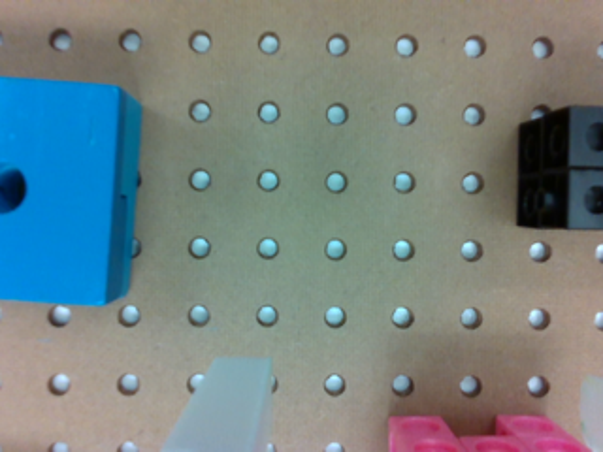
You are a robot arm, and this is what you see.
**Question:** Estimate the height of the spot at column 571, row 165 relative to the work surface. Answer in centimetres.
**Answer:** 3.9

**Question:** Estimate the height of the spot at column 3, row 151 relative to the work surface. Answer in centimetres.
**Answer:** 2.9

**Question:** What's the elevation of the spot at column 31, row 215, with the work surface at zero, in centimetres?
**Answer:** 3.0

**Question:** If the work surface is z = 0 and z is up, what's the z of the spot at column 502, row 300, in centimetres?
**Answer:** 0.0

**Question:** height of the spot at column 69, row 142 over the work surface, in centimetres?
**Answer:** 2.9

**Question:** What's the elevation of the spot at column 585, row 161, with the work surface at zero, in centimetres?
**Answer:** 3.9

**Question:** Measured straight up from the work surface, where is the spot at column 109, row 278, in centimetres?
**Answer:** 2.6

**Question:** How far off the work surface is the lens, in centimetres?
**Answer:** 21.5

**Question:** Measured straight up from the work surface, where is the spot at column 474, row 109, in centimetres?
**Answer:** 0.0

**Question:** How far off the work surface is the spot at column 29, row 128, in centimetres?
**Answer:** 2.9

